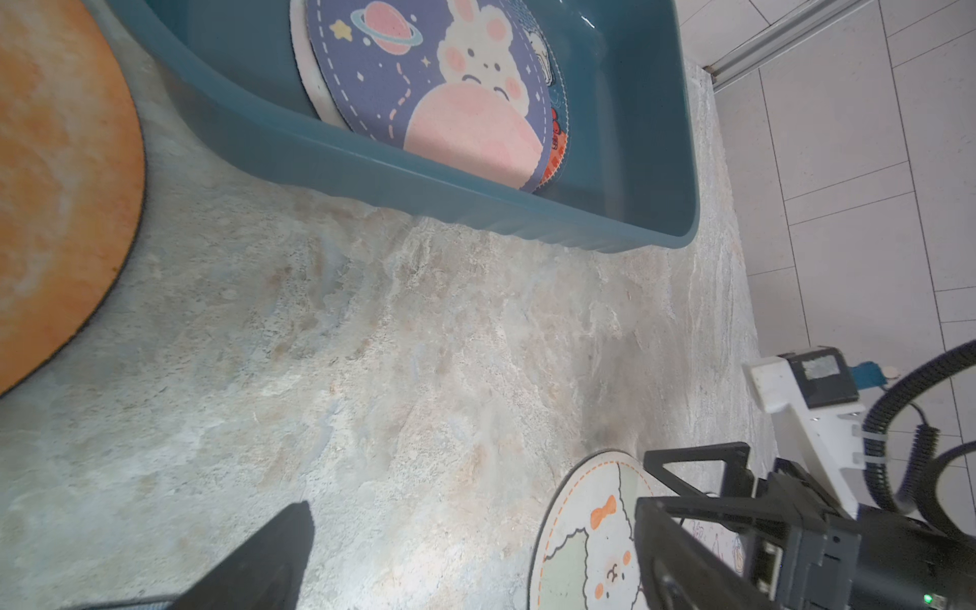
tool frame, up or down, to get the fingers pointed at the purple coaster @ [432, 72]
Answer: up
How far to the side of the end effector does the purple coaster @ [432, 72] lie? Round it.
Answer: 3 centimeters left
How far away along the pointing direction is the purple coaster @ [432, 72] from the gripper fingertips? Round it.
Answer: 19 centimeters
